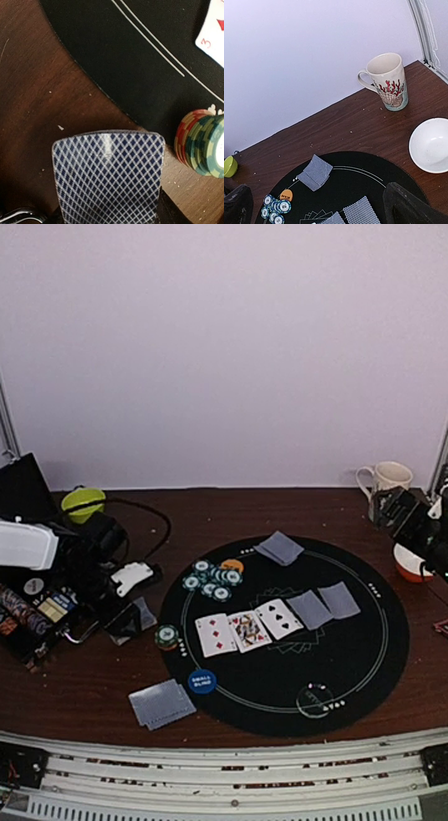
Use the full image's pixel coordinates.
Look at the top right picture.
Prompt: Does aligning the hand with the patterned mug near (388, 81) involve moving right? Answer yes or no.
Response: Yes

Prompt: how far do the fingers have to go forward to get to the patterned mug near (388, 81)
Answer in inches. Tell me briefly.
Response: 10.5 in from the fingertips.

